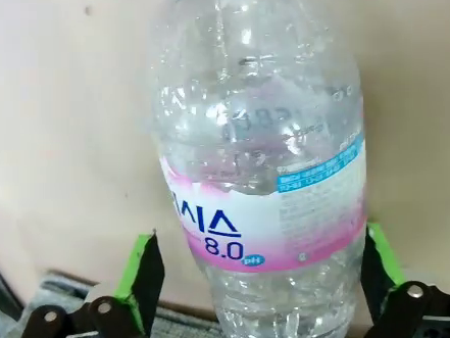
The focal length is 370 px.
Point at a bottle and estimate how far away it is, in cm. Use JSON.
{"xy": [256, 98], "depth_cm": 7.8}
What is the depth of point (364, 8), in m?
0.101
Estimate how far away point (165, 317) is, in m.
0.208
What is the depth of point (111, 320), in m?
0.090
